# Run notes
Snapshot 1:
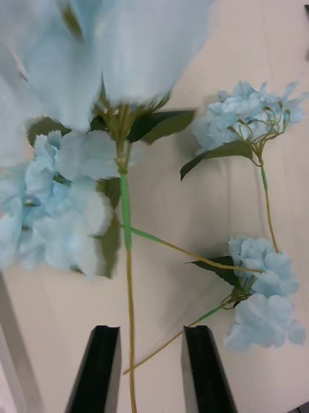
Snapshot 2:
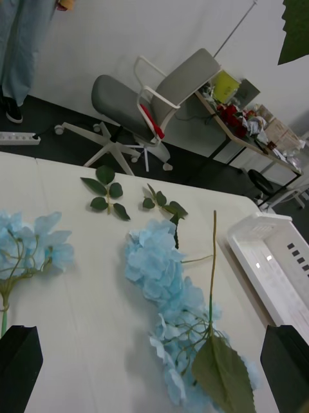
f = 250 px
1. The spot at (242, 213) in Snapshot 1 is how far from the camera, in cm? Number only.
40.5
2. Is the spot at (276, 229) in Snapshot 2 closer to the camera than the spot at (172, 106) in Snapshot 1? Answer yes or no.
No.
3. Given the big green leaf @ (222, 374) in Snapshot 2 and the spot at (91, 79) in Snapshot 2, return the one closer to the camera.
big green leaf @ (222, 374) in Snapshot 2
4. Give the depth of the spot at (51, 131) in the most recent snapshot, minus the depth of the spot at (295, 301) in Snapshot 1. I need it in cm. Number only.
130.1
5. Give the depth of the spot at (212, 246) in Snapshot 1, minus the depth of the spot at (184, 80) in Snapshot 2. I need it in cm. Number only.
-117.8
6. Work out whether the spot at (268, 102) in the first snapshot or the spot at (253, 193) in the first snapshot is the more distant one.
spot at (253, 193) in the first snapshot
